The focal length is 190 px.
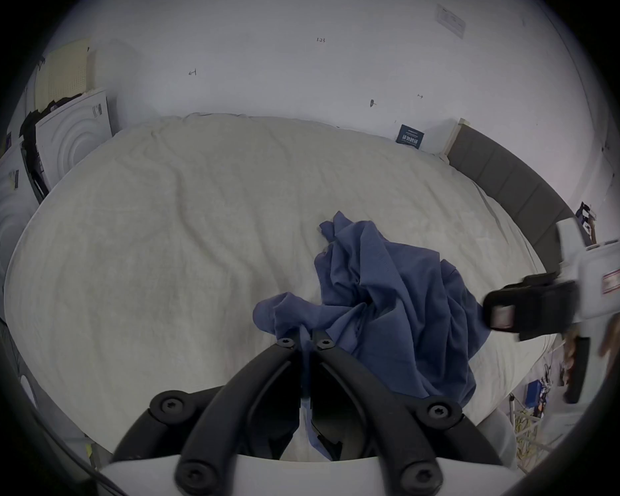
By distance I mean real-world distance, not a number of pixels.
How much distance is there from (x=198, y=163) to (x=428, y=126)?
126.0 centimetres

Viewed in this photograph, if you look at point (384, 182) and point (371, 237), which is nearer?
point (371, 237)

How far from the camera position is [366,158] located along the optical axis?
0.544 m

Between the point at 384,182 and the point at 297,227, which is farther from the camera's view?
the point at 384,182

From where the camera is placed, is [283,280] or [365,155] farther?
[365,155]

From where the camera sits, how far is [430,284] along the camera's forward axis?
0.561 ft

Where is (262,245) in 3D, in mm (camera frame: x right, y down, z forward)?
(-62, -3, 242)

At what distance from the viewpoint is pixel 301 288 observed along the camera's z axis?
21.5 cm

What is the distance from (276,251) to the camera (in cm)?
24.1

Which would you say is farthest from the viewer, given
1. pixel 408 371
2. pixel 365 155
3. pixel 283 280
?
pixel 365 155

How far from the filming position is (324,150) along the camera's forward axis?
1.694ft

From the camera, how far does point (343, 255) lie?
21.6 cm

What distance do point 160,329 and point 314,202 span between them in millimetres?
295

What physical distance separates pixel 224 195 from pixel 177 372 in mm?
265

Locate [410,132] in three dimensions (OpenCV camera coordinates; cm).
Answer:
(61.8, -70.6, 91.6)

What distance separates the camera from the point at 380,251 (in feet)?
0.581

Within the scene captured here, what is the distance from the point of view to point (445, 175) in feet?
2.187

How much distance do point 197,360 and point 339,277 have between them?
0.169m

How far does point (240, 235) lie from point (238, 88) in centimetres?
96.3

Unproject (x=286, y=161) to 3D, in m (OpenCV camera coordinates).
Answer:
(-0.055, -0.206, 0.418)

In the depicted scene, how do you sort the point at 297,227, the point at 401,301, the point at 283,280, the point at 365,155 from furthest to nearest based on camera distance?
the point at 365,155
the point at 297,227
the point at 283,280
the point at 401,301

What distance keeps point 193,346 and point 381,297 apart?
0.187m

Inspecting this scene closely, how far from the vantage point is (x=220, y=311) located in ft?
0.582
